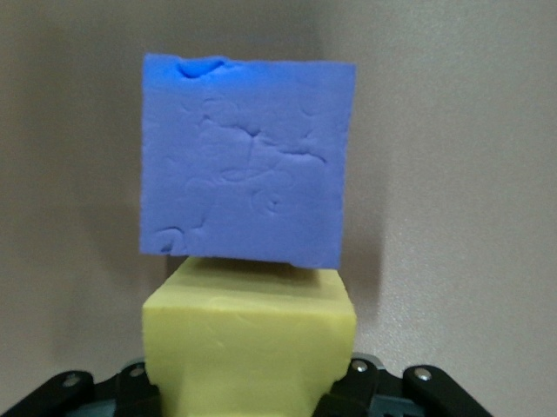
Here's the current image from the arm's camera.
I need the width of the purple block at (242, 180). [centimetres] ~5.8 cm
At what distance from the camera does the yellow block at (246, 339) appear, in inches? ~3.9 in
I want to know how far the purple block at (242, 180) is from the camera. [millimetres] ~97 mm
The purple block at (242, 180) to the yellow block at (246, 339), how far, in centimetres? ~4.7 cm
